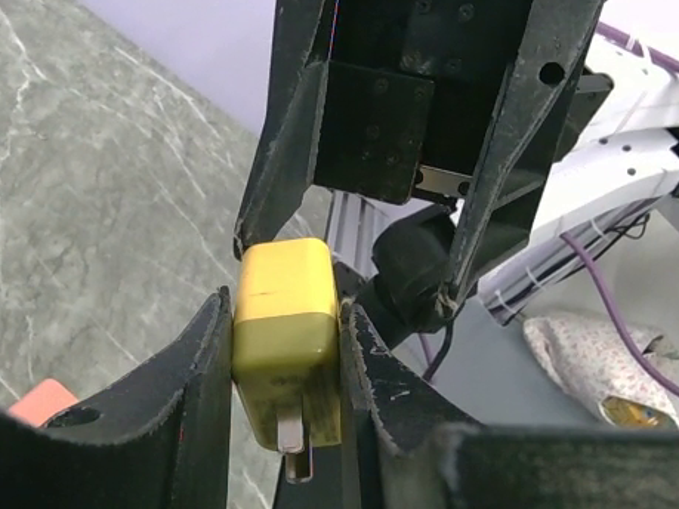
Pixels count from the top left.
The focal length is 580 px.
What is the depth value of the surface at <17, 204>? 15.5 inches.
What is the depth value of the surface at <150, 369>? 3.8 inches.
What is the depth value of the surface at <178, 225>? 19.7 inches.
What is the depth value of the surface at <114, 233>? 17.4 inches.
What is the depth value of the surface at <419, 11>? 7.6 inches.
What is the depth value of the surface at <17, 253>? 14.5 inches.
